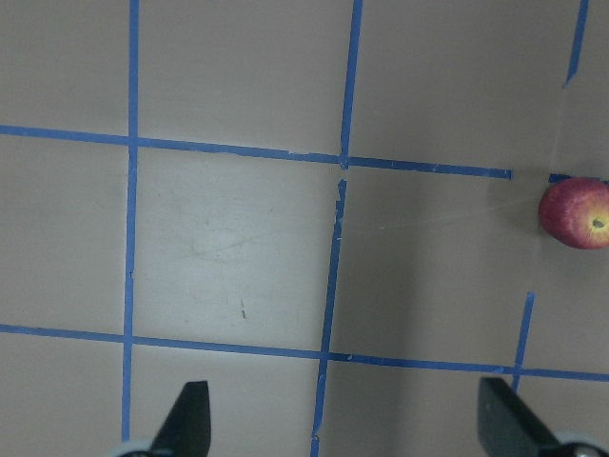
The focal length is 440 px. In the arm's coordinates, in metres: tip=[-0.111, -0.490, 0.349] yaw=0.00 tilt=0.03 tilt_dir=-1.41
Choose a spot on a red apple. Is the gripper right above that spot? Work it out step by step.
Red apple: pixel (574, 207)
Going straight down, the gripper lands at: (318, 236)
Error right in the picture ~ 0.264 m
Error up in the picture ~ 0.035 m
Picture right, in the arm's axes = (cos(yaw), sin(yaw)) = (cos(0.00), sin(0.00)) = (1.000, 0.000)
Picture up, in the arm's axes = (-sin(yaw), cos(yaw)) = (0.000, 1.000)
Move = error right * picture right + error up * picture up = 0.264 * (1.000, 0.000) + 0.035 * (0.000, 1.000) = (0.264, 0.035) m
Target = tip + move = (-0.111, -0.490) + (0.264, 0.035) = (0.153, -0.455) m
Distance to move = sqrt(0.264**2 + 0.035**2) = 0.266 m
Lined up (within 0.02 m)? 0.266 >= 0.02, so no
